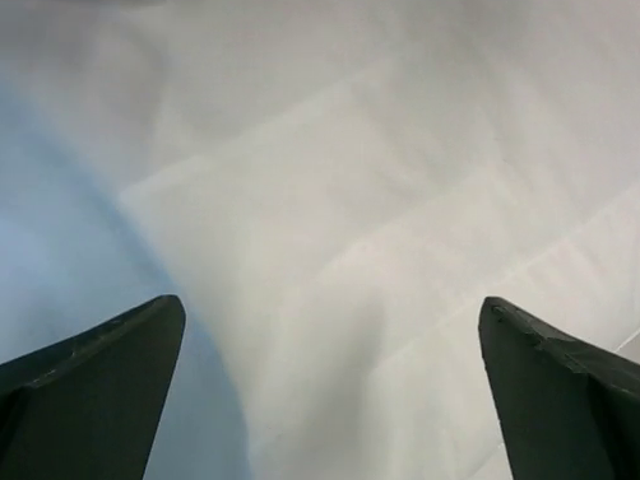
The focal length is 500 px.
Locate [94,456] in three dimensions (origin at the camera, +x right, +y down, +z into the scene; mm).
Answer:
(-46, 44, 102)

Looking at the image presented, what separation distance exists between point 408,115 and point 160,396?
0.18 metres

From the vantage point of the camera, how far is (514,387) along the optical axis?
115 millimetres

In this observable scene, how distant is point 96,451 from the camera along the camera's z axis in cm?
10.3

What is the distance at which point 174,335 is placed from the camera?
14.7 cm

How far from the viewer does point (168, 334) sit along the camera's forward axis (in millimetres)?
144

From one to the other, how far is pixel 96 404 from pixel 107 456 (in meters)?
0.01

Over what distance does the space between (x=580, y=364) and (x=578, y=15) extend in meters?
0.28

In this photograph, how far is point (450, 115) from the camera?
0.873 ft

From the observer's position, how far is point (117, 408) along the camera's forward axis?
0.368 feet

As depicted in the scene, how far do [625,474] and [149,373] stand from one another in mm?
107

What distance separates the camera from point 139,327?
0.406ft

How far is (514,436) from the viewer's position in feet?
0.38

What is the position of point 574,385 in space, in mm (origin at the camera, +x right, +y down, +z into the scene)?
(44, 25, 84)

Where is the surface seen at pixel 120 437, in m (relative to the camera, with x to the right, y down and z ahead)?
(-0.045, 0.044, 0.113)

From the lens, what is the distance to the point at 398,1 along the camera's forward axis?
260 millimetres

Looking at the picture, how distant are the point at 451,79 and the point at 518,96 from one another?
4.4 centimetres

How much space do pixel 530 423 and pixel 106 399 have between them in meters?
0.09
